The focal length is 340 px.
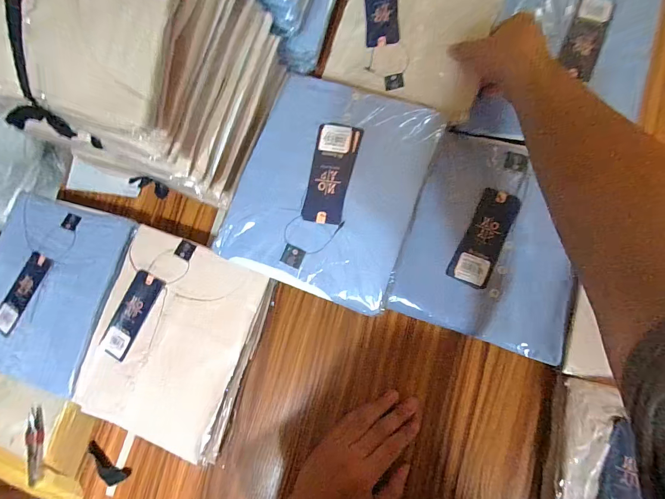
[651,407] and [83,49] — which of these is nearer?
[651,407]

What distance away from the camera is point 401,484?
1.327ft

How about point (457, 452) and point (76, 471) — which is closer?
point (457, 452)

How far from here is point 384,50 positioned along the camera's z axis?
46.2cm

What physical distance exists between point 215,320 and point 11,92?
0.990 feet

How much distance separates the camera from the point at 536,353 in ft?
1.297

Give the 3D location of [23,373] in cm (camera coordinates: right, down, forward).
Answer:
(-43.3, 17.3, 47.1)

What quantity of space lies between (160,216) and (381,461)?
46.0cm

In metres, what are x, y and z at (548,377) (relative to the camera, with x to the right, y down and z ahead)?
(0.250, 0.148, 0.390)

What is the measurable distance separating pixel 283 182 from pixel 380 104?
151 mm

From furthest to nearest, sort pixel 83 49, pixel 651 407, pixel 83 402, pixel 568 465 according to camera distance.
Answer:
pixel 83 402 > pixel 568 465 > pixel 83 49 > pixel 651 407

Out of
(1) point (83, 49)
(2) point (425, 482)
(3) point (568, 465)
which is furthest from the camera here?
(2) point (425, 482)

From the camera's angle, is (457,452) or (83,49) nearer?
(83,49)

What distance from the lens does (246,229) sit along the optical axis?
403 mm

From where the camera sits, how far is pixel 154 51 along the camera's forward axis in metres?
0.249

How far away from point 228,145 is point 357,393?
0.345 metres

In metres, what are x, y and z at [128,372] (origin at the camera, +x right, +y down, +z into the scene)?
(-0.271, 0.164, 0.448)

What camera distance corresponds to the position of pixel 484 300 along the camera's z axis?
16.09 inches

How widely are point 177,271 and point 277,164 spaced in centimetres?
20.5

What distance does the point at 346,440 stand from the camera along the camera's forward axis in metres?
0.419

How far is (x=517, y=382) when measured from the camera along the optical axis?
0.403 meters

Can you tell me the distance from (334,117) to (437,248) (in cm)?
20.2

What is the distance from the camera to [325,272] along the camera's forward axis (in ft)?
1.255
